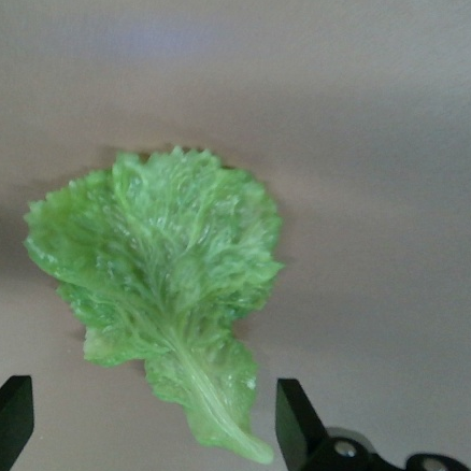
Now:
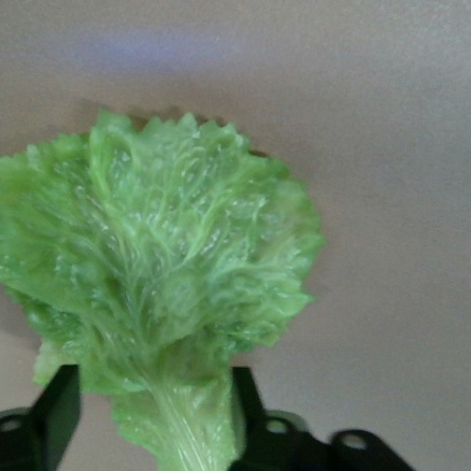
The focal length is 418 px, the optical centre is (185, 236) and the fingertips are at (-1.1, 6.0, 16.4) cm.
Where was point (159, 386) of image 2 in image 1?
[180, 346]
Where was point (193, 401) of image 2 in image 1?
[207, 357]
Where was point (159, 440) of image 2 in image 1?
[185, 392]
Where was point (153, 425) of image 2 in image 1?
[179, 380]
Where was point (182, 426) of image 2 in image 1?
[201, 374]
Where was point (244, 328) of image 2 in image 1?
[239, 297]
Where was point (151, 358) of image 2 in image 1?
[171, 325]
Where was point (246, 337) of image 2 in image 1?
[241, 304]
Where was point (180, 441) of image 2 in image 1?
[201, 386]
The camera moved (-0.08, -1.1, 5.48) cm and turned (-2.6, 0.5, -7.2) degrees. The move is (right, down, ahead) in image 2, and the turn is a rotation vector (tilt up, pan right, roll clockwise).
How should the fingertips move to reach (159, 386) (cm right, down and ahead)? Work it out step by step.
Same point in image 1: (180, 346)
Lens distortion: small
Without the rotation = (180, 346) rotated by (2.6, -0.5, 7.2) degrees = (164, 324)
Shift in y = 324 - 386 = -62 px
Pixels from centre = 324 - 236 = 88 px
Depth = (focal length × move down - pixels from centre × move ahead) / shift = (418 × (-1.1) - 88 × 5.48) / (-62) = (-459.8 - 482.24) / (-62) = -942.04 / (-62) = 15.2 cm
Right of the camera = (x - centre x) × depth / focal length = (159 - 185) × 15.2 / 418 = -0.9 cm
Down from the camera = (y - centre y) × depth / focal length = (386 - 236) × 15.2 / 418 = 5.5 cm
From the fingertips = (right, down, depth) - fingertips = (-0.9, 5.5, 15.2) - (-1.1, 6.0, 16.4) = (0.2, -0.5, -1.2) cm
Between the fingers? yes
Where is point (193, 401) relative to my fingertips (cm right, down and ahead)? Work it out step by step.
Same point in image 1: (207, 357)
Lens distortion: small
Without the rotation = (207, 357) rotated by (2.6, -0.5, 7.2) degrees = (189, 338)
Shift in y = 338 - 401 = -63 px
Pixels from centre = 338 - 236 = 102 px
Depth = (focal length × move down - pixels from centre × move ahead) / shift = (418 × (-1.1) - 102 × 5.48) / (-63) = (-459.8 - 558.96) / (-63) = -1018.76 / (-63) = 16.2 cm
Right of the camera = (x - centre x) × depth / focal length = (193 - 185) × 16.2 / 418 = 0.3 cm
Down from the camera = (y - centre y) × depth / focal length = (401 - 236) × 16.2 / 418 = 6.4 cm
From the fingertips = (right, down, depth) - fingertips = (0.3, 6.4, 16.2) - (-1.1, 6.0, 16.4) = (1.4, 0.4, -0.2) cm
Between the fingers? yes
